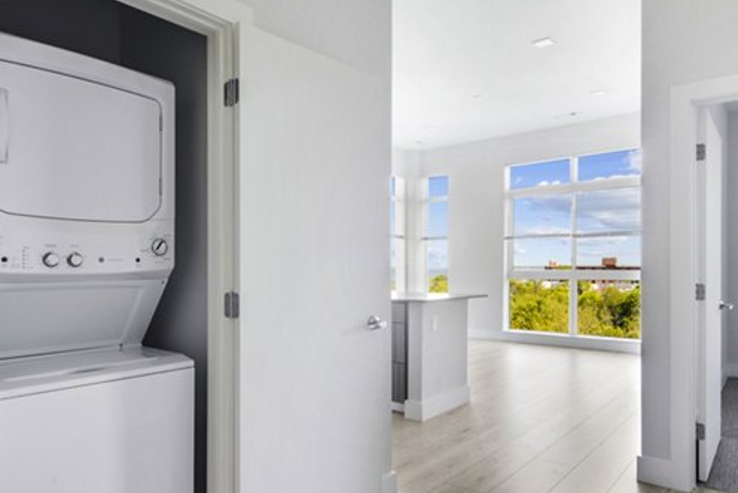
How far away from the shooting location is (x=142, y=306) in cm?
211

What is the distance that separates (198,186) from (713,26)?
2.65m

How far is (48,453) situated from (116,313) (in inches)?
24.0

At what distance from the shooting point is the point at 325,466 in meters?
2.12

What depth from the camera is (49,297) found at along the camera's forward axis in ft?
6.00

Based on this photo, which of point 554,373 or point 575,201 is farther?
point 575,201

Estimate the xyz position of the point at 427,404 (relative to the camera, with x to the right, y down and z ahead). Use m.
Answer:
(0.45, 1.22, 4.00)

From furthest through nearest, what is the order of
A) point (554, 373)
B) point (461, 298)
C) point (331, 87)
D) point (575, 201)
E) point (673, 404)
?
1. point (575, 201)
2. point (554, 373)
3. point (461, 298)
4. point (673, 404)
5. point (331, 87)

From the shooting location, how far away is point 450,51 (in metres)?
4.86

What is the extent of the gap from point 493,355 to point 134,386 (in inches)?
223

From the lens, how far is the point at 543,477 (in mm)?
2873

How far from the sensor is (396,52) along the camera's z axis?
4.95m

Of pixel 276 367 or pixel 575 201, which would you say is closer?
pixel 276 367

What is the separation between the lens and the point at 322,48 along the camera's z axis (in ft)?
7.54

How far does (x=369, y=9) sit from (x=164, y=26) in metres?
0.95

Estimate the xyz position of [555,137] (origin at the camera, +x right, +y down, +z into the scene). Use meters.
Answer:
(2.75, -1.60, 7.75)

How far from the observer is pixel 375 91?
245 cm

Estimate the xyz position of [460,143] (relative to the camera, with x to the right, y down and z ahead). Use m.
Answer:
(1.53, -1.71, 8.79)

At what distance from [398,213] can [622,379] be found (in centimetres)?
502

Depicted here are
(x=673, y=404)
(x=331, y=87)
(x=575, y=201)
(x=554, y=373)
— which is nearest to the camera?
(x=331, y=87)

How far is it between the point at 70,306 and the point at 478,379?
4321mm

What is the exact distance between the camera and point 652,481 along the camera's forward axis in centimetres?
274

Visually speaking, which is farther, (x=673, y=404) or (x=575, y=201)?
(x=575, y=201)
